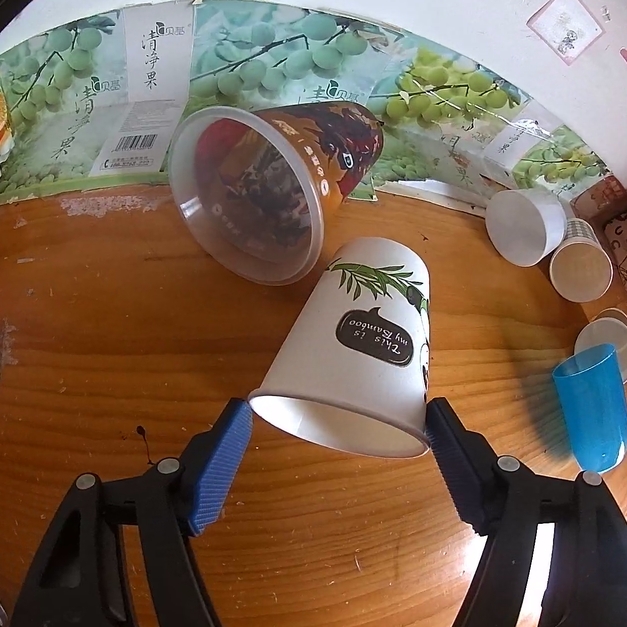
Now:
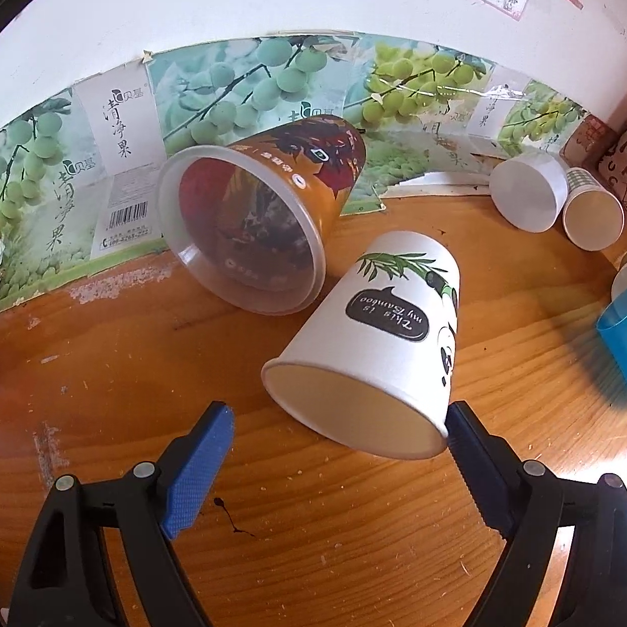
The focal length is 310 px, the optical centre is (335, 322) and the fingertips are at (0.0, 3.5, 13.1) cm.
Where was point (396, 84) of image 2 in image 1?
[427, 89]
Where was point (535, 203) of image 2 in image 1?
[526, 238]
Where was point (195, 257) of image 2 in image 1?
[196, 212]
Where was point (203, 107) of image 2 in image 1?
[235, 60]
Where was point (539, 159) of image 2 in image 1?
[544, 199]
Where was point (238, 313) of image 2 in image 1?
[207, 260]
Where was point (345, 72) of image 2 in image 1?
[380, 64]
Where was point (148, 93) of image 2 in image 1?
[189, 33]
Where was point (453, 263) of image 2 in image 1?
[426, 271]
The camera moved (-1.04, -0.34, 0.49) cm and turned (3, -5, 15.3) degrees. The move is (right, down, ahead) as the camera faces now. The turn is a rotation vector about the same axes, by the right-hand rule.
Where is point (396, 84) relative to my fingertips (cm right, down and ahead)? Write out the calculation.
In image 1: (427, 89)
Lens distortion: too large to triangulate
Depth ≈ 21.4 cm
Right of the camera ≈ 5.5 cm
Down from the camera ≈ -21.4 cm
Offset = (right, down, depth) - fingertips = (5.5, -21.4, 21.4) - (0.0, 3.5, 13.1) = (5.5, -24.9, 8.3) cm
If I closed now, would that point be between the fingertips? no
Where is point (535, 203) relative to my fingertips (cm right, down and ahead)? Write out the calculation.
In image 1: (526, 238)
Lens distortion: too large to triangulate
Depth ≈ 20.0 cm
Right of the camera ≈ 16.3 cm
Down from the camera ≈ -9.8 cm
Offset = (right, down, depth) - fingertips = (16.3, -9.8, 20.0) - (0.0, 3.5, 13.1) = (16.3, -13.3, 6.9) cm
If I closed now, would that point be between the fingertips? no
